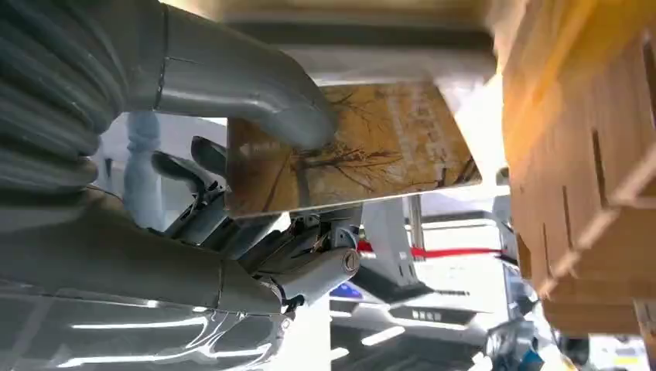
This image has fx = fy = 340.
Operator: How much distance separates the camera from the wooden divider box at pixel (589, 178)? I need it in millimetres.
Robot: Its depth is about 101 mm.
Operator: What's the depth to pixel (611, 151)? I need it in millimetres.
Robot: 89 mm, roughly.
